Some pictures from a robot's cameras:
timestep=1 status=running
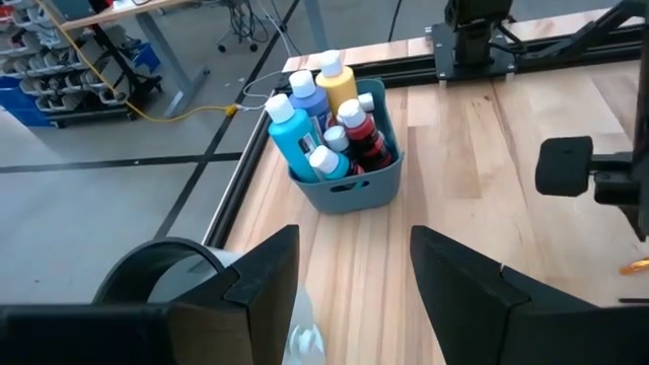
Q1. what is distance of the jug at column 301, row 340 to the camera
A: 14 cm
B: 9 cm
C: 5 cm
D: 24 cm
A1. D

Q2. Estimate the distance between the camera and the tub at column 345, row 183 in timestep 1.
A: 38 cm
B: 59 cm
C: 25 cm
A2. A

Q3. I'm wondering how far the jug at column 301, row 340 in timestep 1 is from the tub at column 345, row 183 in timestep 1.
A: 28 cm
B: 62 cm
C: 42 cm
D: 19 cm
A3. D

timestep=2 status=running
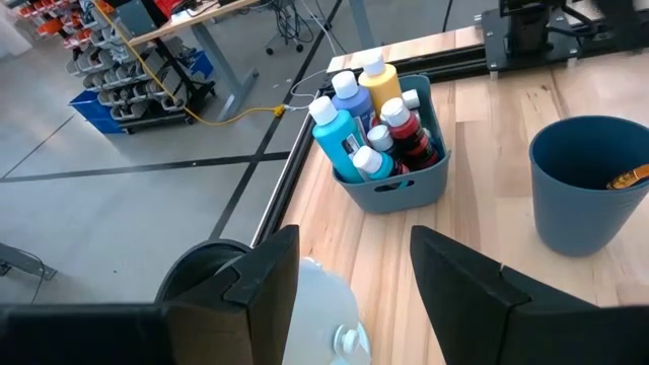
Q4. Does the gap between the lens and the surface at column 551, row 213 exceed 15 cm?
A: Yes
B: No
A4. A

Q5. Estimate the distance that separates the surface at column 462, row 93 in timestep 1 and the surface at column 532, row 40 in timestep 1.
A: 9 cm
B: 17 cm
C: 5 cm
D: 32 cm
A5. B

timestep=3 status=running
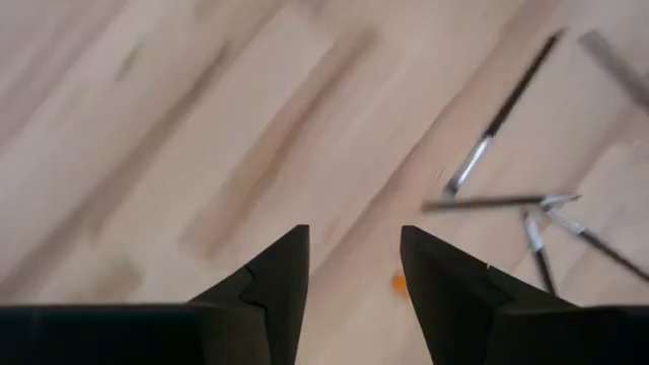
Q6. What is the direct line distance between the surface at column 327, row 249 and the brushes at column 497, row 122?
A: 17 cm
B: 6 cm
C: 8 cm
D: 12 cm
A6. A

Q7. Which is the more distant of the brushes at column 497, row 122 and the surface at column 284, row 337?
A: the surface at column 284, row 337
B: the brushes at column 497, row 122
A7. B

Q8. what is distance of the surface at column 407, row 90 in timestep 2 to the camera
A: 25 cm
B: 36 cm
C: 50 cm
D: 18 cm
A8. C

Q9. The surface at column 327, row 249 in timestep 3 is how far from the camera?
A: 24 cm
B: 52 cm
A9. A

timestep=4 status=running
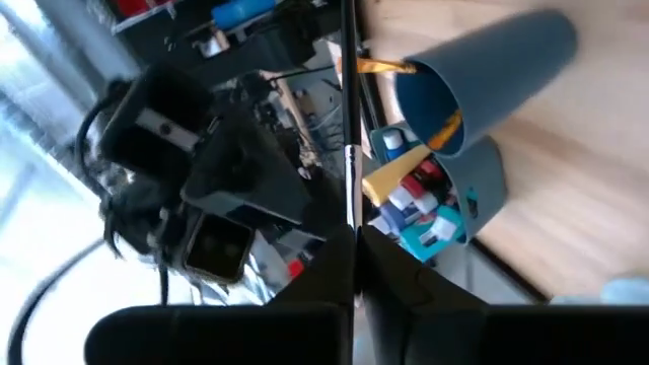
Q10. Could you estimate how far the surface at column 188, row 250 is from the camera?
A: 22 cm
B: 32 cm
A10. A

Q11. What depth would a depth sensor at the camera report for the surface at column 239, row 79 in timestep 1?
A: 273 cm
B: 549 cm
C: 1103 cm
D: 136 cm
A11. A

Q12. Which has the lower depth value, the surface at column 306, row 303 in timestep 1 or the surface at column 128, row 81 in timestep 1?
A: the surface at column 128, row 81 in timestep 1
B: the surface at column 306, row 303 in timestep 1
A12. B

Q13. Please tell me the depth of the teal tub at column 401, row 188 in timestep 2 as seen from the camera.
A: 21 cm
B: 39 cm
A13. B

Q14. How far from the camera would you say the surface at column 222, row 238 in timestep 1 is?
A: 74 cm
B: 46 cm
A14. B

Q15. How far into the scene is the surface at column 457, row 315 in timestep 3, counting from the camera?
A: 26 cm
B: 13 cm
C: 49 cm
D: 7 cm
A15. D

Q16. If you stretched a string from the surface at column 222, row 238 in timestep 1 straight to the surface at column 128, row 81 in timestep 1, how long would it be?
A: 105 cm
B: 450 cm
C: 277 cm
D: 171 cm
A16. C

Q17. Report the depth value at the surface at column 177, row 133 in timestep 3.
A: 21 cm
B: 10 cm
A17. A

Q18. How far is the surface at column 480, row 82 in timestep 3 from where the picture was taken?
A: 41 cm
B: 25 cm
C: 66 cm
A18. B

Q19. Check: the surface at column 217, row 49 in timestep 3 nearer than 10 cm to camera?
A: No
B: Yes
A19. A

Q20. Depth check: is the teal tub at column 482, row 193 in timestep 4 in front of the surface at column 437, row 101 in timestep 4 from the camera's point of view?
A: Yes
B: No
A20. B

